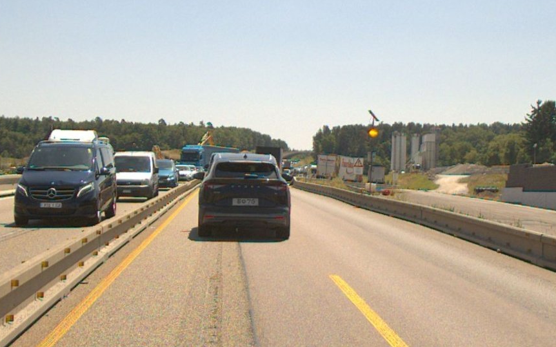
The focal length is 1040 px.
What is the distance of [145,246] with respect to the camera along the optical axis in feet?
59.1

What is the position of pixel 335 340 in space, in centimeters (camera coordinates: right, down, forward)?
(48, 135, 884)

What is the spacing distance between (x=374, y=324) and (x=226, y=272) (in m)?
4.39

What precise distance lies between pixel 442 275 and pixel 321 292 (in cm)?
310

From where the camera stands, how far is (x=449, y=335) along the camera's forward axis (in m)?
9.57

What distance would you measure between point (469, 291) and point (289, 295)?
2.44m

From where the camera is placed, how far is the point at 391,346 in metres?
8.75

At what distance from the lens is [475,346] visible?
8.87m

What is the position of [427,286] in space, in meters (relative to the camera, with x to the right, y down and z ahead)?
(1.89, 1.36, 13.22)

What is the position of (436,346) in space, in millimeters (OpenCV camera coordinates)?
(1336, 1389, 8845)

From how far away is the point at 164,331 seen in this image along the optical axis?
916 cm

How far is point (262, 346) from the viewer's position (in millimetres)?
8571

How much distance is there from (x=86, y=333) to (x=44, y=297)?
979 mm

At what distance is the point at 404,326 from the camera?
9727mm

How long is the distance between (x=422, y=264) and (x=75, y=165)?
511 inches

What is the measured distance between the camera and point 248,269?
14.5m

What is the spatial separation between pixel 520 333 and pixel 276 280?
14.0 ft

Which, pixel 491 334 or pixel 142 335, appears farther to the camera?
pixel 491 334

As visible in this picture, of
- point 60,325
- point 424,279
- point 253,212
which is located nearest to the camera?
point 60,325

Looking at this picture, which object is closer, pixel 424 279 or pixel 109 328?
pixel 109 328

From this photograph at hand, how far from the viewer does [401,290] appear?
500 inches

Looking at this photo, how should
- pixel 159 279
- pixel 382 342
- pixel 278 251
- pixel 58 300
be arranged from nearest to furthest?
pixel 382 342 → pixel 58 300 → pixel 159 279 → pixel 278 251

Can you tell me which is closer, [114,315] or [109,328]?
[109,328]
